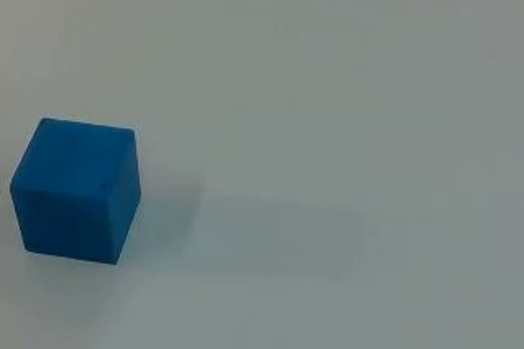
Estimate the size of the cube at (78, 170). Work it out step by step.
True size ~ 6.8 cm
Opposite edges: (66, 258), (85, 124)
Size in pixels = sqrt((85 - 66)**2 + (258 - 124)**2) = 135 px
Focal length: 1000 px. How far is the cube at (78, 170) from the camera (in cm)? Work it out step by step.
Depth = focal length * true size / size in pixels = 1000 * 6.8 / 135 = 50.4 cm
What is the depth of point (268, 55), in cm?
61.5
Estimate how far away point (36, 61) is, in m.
0.613
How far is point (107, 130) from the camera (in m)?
0.502
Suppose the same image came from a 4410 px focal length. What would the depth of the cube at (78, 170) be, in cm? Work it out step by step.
Depth = focal length * true size / size in pixels = 4410 * 6.8 / 135 = 222.1 cm
